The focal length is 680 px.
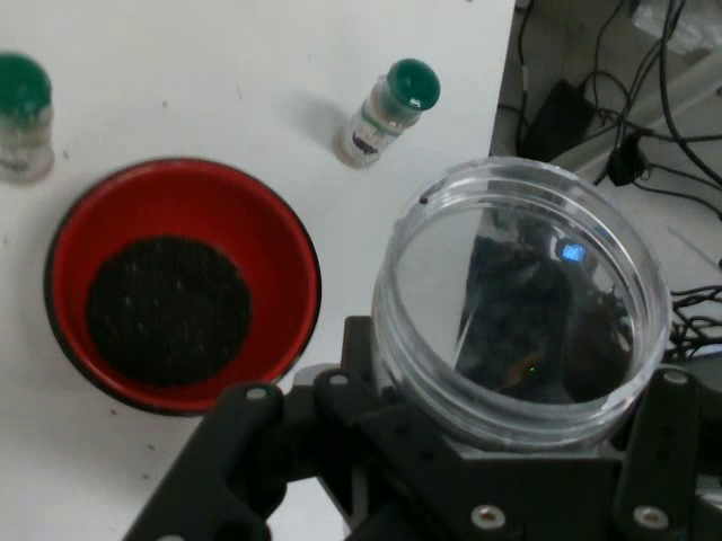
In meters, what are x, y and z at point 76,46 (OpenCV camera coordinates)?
(-0.195, -0.153, 0.470)

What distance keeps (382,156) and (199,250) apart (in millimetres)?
168

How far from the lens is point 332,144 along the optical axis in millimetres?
522

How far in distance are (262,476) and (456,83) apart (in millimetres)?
497

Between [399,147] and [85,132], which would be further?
[399,147]

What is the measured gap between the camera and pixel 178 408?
0.386 metres

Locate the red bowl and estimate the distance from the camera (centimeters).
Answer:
[179,282], 43.5 centimeters

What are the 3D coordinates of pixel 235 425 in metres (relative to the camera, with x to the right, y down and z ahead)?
(-0.024, 0.029, 0.129)

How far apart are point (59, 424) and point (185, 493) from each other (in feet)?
1.106

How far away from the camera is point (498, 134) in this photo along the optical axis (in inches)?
49.41

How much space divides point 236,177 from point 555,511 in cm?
34.9

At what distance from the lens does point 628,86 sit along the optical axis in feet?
4.542

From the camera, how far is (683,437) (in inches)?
4.69

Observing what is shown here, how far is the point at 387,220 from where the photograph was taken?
0.523 meters

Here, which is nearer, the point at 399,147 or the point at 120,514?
the point at 120,514

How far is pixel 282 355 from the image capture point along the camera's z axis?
408 millimetres

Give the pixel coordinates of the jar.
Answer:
(519, 304)

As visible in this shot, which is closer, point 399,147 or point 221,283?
point 221,283

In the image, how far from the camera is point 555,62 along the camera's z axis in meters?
1.337
